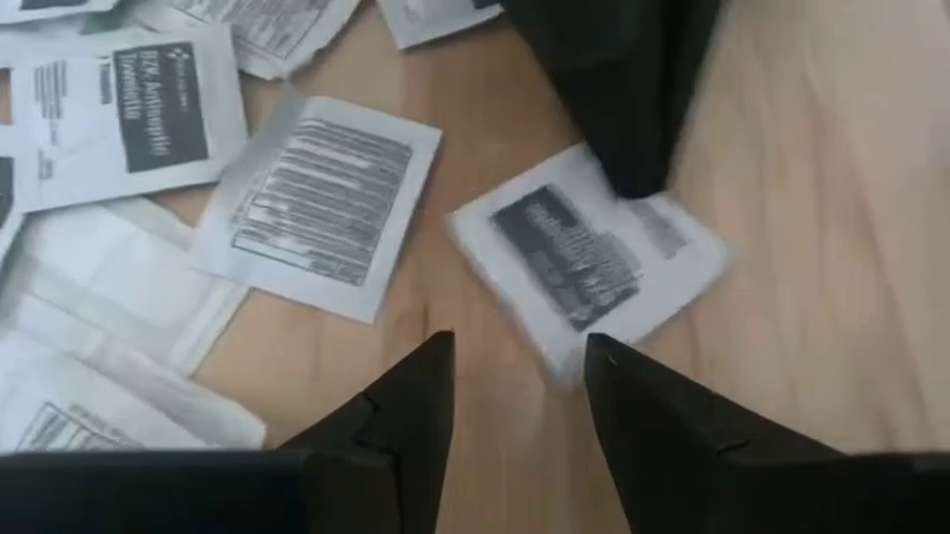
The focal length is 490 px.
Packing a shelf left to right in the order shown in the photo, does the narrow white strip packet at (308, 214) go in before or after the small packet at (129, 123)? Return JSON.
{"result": "after"}
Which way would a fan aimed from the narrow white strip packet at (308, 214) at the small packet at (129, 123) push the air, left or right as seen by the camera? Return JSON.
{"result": "left"}
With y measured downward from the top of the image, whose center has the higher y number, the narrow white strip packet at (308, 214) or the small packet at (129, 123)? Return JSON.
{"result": "the narrow white strip packet"}
